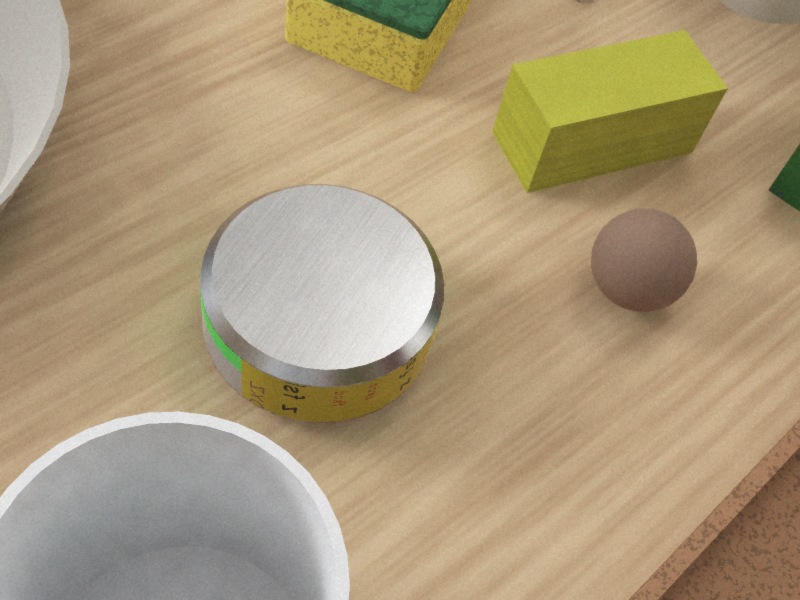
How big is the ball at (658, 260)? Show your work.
Actual span ≈ 3.8 cm
Opposite edges: (591, 260), (696, 260)
Span in pixels = 696 - 591 = 105 px
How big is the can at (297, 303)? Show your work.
Actual span ≈ 8.2 cm
Opposite edges: (201, 303), (442, 303)
Span in pixels = 442 - 201 = 241 px
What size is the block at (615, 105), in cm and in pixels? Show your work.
Actual span ≈ 9.6 cm
Opposite edges: (494, 135), (721, 79)
Span in pixels = sqrt((721 - 494)^2 + (135 - 79)^2) = 234 px
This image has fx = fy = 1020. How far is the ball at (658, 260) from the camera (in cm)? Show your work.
Depth = focal length * actual span / span in pixels = 1020 * 3.8 / 105 = 36.9 cm
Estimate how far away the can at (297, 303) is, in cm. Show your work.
Depth = focal length * actual span / span in pixels = 1020 * 8.2 / 241 = 34.7 cm
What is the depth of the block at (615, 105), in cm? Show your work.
Depth = focal length * actual span / span in pixels = 1020 * 9.6 / 234 = 41.8 cm
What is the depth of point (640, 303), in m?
0.38
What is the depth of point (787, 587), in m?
0.35
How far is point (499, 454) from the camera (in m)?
0.36
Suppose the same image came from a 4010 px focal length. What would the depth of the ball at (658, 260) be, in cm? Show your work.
Depth = focal length * actual span / span in pixels = 4010 * 3.8 / 105 = 145.1 cm
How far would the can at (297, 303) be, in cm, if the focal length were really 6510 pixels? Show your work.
Depth = focal length * actual span / span in pixels = 6510 * 8.2 / 241 = 221.5 cm
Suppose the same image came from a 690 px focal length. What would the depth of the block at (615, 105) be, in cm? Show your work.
Depth = focal length * actual span / span in pixels = 690 * 9.6 / 234 = 28.3 cm
